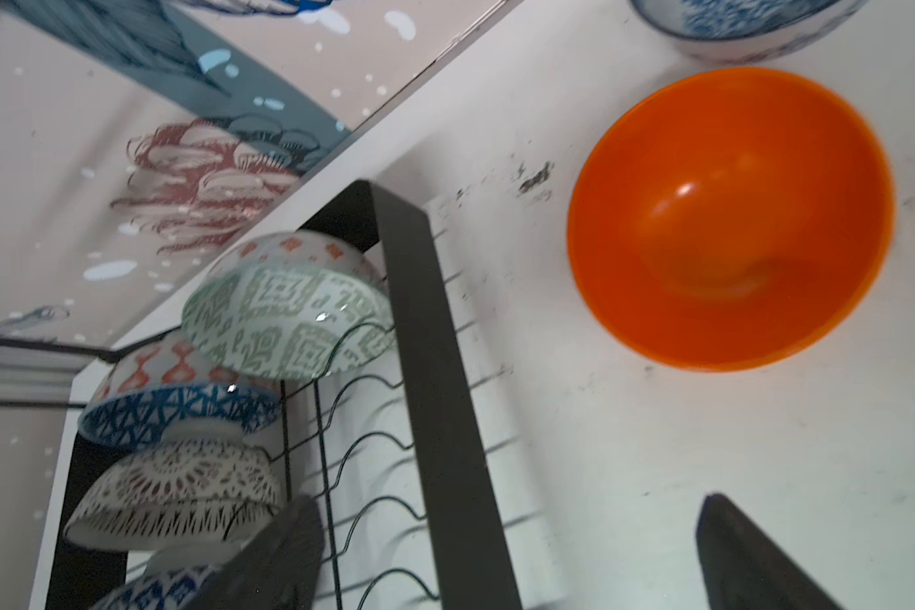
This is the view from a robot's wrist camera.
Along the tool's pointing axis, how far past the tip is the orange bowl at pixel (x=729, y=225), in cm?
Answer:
about 12.7 cm
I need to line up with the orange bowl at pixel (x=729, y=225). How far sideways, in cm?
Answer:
right by 9.9 cm
